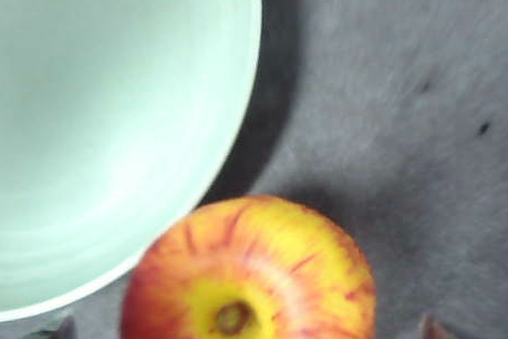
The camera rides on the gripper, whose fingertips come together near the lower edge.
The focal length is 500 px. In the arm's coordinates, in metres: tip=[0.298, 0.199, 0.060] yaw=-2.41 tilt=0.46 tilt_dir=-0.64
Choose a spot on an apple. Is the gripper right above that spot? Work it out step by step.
Apple: at (246, 325)
Spot straight below the gripper: (251, 328)
Offset right in the image ≈ 0.001 m
Offset up in the image ≈ 0.002 m
Image right, in the arm's axes = (cos(yaw), sin(yaw)) = (cos(-2.41), sin(-2.41)) = (-0.744, -0.668)
Image up, in the arm's axes = (-sin(yaw), cos(yaw)) = (0.668, -0.744)
Move = offset right · image right + offset up · image up = 0.001 · (-0.744, -0.668) + 0.002 · (0.668, -0.744) = (0.001, -0.002) m
Goal = tip + move = (0.298, 0.199) + (0.001, -0.002) = (0.299, 0.197) m
Length of the move = √(0.001² + (-0.002)²) = 0.002 m
Lined up (within 0.02 m)? 0.002 < 0.02, so yes
